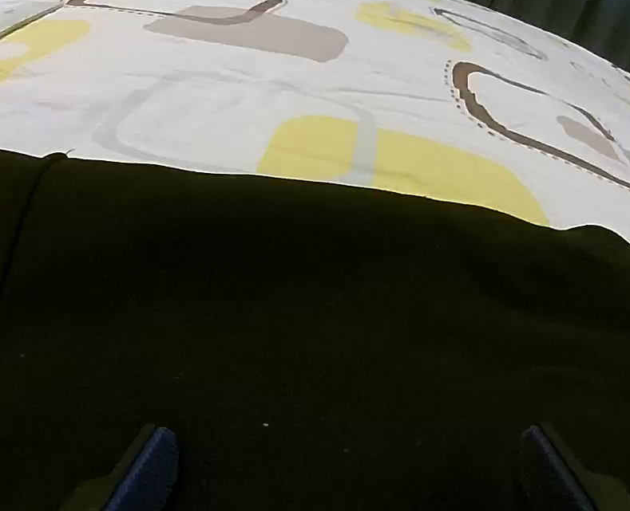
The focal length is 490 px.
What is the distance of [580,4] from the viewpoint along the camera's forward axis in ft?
8.007

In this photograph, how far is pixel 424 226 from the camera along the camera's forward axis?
19.8cm

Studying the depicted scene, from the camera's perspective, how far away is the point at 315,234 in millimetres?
180

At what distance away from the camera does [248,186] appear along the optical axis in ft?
0.606

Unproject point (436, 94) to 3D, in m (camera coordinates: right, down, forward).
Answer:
(0.113, -0.156, 0.442)

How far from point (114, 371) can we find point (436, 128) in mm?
314

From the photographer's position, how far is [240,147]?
0.271 meters

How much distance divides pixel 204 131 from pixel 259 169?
49mm

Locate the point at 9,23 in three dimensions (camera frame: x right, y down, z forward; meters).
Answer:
(-0.314, -0.243, 0.389)

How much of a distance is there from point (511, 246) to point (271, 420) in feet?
0.439

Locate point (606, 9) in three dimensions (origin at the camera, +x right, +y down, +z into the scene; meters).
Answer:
(1.788, -1.609, 2.415)

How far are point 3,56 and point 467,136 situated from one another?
39.1 cm

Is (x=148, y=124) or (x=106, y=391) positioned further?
(x=148, y=124)

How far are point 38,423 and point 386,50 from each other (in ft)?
1.743

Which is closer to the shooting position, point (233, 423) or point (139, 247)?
point (233, 423)

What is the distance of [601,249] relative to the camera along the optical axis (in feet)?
0.745

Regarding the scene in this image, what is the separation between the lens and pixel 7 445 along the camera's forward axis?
104mm

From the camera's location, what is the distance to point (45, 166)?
17.0 centimetres

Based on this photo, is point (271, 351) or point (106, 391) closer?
point (106, 391)

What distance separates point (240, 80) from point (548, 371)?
294mm

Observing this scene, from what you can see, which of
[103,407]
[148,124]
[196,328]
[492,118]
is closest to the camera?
[103,407]

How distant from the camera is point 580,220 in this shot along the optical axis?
1.036ft

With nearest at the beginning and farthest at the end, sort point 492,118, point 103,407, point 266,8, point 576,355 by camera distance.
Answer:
1. point 103,407
2. point 576,355
3. point 492,118
4. point 266,8
